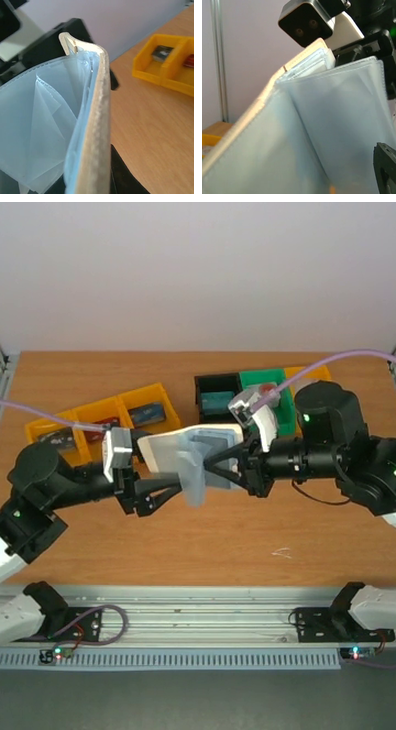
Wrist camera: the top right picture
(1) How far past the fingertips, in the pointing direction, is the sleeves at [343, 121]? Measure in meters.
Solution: 0.019 meters.
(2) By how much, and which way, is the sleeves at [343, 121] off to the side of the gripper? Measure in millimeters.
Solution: Right: 17 millimeters.
